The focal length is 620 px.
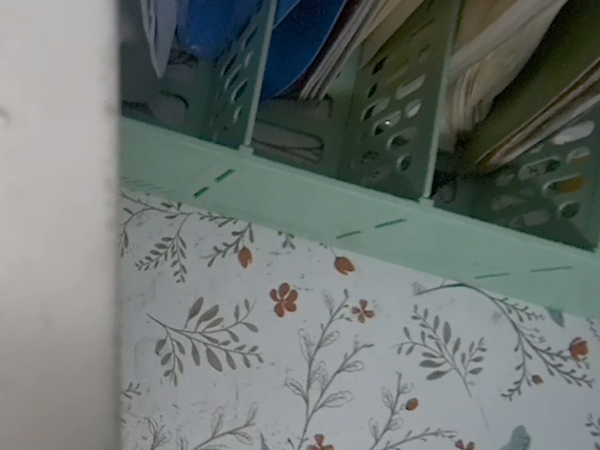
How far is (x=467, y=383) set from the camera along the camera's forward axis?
41.0 cm

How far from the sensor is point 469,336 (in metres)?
0.415

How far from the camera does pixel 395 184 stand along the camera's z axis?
0.328m

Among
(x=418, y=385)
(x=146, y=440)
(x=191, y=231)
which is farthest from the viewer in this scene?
(x=418, y=385)

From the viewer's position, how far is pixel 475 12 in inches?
12.31

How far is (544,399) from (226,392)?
0.190m

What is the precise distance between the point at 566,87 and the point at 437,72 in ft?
0.161

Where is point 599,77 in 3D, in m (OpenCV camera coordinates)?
(0.108, -0.052, 0.315)

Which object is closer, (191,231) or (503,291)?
(191,231)

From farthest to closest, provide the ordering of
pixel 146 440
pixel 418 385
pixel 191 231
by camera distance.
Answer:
1. pixel 418 385
2. pixel 191 231
3. pixel 146 440

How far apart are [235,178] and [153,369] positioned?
0.107 metres

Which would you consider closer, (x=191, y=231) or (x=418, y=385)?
(x=191, y=231)

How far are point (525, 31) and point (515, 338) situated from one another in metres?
0.173

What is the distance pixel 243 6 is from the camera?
0.316 meters

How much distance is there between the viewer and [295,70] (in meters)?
0.340

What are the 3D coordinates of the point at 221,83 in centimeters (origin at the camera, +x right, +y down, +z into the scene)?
(-4.3, -6.8, 34.0)

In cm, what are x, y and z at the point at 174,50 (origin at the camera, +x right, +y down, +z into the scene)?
(-6.9, -8.9, 35.2)

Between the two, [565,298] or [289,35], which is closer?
[289,35]

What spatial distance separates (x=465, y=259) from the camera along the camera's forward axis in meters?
0.364

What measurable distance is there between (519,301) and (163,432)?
221 millimetres

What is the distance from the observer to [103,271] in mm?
68

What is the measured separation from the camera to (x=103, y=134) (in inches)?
2.77

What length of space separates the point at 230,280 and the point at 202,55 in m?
0.115
